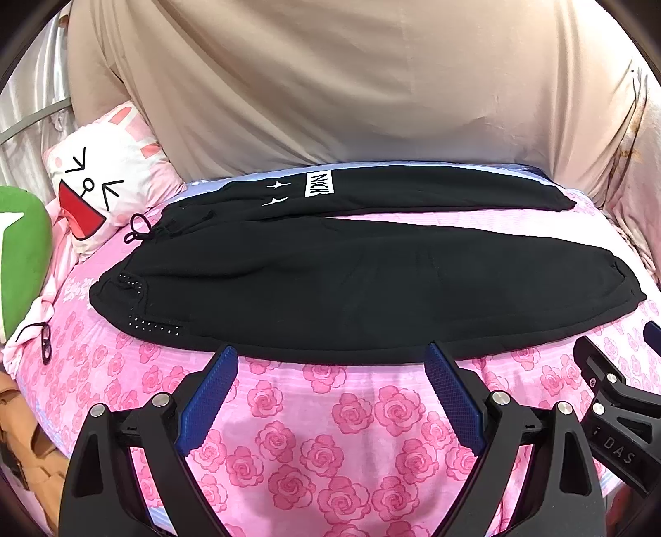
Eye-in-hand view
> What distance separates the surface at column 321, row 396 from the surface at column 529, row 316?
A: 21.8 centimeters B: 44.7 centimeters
A
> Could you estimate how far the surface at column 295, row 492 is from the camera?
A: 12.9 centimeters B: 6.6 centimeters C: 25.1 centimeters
A
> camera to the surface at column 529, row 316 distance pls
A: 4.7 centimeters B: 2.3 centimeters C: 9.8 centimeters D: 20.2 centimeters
D
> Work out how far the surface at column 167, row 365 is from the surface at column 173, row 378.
2.0 centimeters.
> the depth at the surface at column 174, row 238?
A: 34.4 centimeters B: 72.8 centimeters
A
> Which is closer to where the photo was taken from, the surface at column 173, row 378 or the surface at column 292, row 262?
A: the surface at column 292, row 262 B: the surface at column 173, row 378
B
